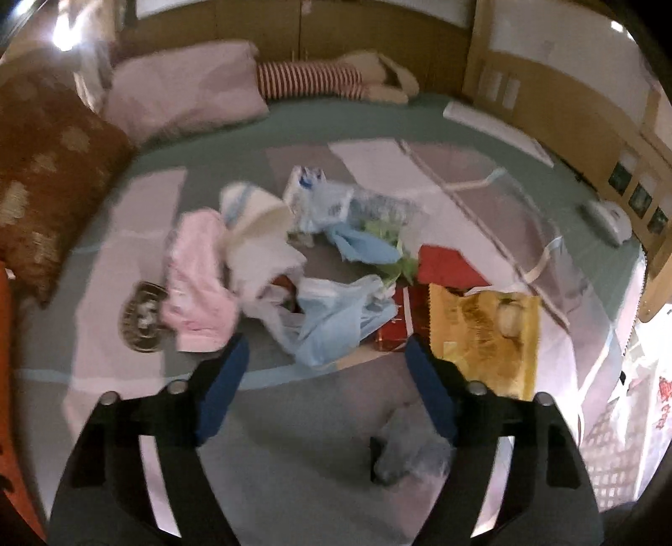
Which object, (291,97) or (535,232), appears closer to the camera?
(535,232)

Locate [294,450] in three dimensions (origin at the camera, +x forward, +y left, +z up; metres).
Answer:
(0.154, 0.022, -0.131)

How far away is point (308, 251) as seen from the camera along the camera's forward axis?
282mm

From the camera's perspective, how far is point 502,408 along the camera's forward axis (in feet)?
0.18

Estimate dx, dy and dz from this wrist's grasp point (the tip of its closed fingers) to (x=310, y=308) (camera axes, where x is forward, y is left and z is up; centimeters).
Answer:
(3.8, 1.0, 1.0)

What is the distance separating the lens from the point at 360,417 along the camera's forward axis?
0.17 meters

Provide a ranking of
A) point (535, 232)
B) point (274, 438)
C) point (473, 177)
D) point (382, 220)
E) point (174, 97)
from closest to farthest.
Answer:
point (274, 438), point (382, 220), point (535, 232), point (473, 177), point (174, 97)

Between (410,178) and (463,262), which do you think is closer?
(463,262)

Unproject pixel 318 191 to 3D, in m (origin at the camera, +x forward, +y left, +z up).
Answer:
(0.281, 0.008, 0.088)

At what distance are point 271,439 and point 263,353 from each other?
73 millimetres

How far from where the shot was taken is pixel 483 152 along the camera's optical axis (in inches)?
22.29

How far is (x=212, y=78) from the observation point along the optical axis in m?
0.53

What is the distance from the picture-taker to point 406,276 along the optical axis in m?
0.22

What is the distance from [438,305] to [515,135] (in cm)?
117.2

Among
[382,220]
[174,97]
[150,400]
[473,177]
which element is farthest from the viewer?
[174,97]

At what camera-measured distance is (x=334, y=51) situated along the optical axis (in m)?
0.90

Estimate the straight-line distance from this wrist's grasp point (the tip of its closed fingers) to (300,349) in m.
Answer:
0.04

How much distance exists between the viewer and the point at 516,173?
1.672 feet

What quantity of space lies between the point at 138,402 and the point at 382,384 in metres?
0.18

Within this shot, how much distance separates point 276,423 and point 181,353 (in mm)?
103

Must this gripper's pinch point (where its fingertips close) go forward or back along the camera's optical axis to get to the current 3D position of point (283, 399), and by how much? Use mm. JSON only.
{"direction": "forward", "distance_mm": 49}

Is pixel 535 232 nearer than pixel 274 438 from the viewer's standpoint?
No

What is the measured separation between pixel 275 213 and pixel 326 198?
0.199 feet

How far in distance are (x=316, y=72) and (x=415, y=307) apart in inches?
35.13

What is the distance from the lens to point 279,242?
0.695 feet

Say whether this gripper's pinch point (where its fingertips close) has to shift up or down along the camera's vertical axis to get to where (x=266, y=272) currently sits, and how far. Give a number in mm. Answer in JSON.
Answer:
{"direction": "up", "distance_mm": 33}

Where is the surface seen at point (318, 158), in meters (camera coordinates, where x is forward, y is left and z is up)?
(0.428, 0.013, 0.198)
